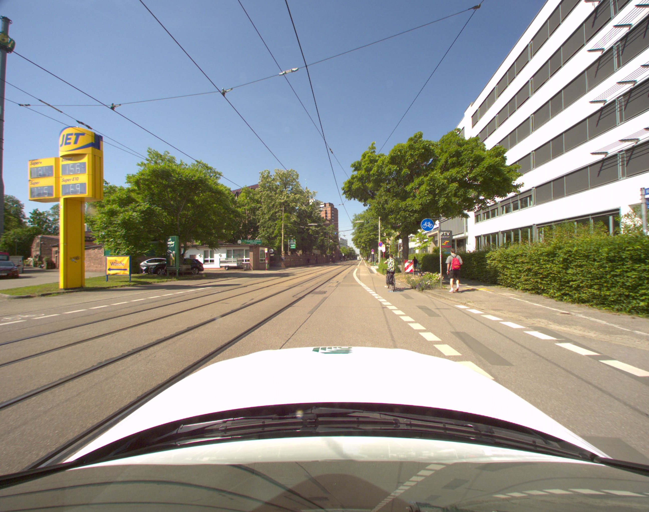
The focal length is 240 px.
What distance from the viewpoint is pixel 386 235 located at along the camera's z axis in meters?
52.6

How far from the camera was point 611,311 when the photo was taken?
596 centimetres

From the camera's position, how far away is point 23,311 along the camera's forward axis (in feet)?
27.0

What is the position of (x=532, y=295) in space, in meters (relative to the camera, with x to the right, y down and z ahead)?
(7.14, 1.41, 8.52)

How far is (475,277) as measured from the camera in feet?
47.5

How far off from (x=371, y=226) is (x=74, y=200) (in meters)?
44.0

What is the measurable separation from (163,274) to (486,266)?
2498 cm

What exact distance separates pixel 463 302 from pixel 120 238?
23170 millimetres

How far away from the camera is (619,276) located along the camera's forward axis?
6.02m

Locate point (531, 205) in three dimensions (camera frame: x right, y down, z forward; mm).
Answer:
(17453, -4198, 20923)

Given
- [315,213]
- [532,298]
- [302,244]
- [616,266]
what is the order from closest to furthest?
[616,266] → [532,298] → [302,244] → [315,213]

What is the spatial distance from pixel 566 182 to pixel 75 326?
26555mm

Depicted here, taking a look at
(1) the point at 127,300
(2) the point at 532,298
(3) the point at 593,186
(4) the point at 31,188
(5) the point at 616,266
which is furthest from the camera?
(3) the point at 593,186

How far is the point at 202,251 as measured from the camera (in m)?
34.1

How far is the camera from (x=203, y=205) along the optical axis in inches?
929

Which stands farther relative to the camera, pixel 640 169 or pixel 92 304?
pixel 640 169

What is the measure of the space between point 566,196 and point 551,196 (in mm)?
1488

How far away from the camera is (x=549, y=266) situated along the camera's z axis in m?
7.94

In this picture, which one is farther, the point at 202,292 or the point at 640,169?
the point at 640,169

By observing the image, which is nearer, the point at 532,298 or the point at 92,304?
the point at 532,298

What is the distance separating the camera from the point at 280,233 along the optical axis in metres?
48.4

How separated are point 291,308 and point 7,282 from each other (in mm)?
23215

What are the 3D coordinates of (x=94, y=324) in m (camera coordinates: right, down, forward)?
(-5.76, 1.70, 5.96)
